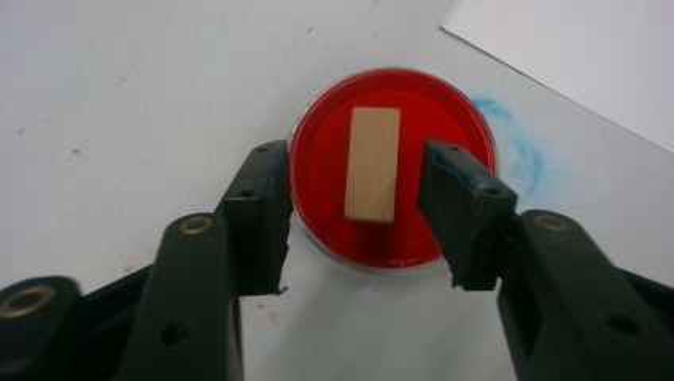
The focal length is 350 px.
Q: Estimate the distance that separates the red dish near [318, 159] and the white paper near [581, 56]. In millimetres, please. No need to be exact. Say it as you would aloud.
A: one hundred seventeen millimetres
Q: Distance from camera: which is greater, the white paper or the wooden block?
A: the white paper
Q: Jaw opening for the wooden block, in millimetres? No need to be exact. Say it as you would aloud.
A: fourteen millimetres
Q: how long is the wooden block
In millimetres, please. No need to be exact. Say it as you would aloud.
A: thirty-five millimetres
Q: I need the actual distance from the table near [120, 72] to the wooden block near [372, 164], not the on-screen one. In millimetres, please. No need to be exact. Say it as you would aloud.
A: one hundred thirty-seven millimetres
